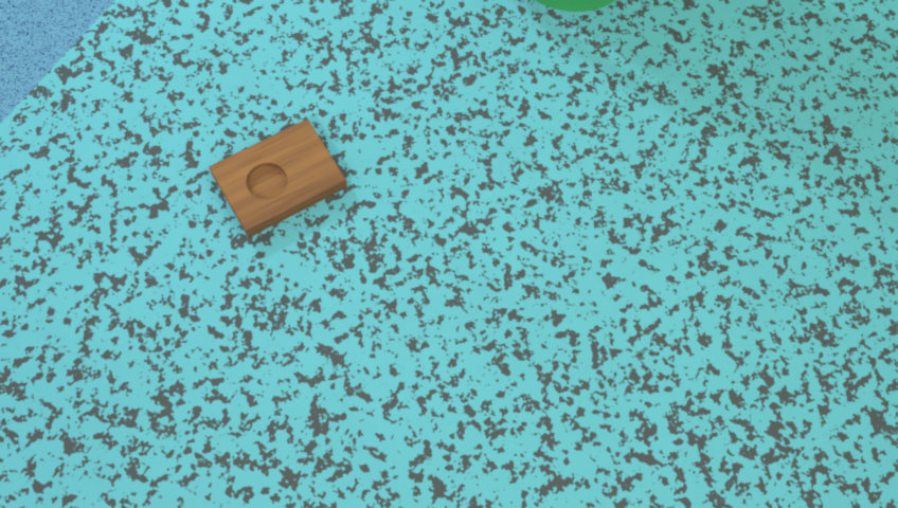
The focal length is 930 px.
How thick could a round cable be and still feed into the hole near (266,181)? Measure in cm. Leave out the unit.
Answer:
2.4
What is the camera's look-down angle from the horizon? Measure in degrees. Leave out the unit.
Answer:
68
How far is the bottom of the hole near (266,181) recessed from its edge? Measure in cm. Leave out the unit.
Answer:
0.4
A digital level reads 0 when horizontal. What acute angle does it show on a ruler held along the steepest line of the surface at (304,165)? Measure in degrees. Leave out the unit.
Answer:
0
